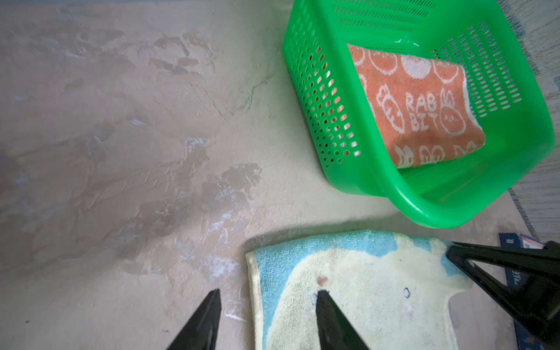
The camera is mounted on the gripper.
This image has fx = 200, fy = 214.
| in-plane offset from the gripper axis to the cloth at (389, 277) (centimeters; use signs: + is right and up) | (+14.1, -11.8) |
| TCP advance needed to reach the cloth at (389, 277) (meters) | 0.086 |
